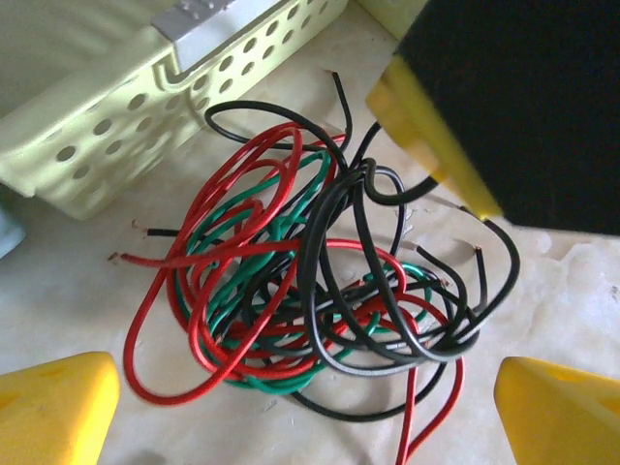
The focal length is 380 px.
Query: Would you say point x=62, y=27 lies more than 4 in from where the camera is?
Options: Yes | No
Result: Yes
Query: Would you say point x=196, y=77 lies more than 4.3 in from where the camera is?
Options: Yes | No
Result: Yes
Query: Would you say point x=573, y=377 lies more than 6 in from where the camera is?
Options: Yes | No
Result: No
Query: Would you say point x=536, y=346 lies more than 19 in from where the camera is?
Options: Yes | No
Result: No
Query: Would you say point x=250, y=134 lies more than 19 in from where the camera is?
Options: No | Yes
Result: No
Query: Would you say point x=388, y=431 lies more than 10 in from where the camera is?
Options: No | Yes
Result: No
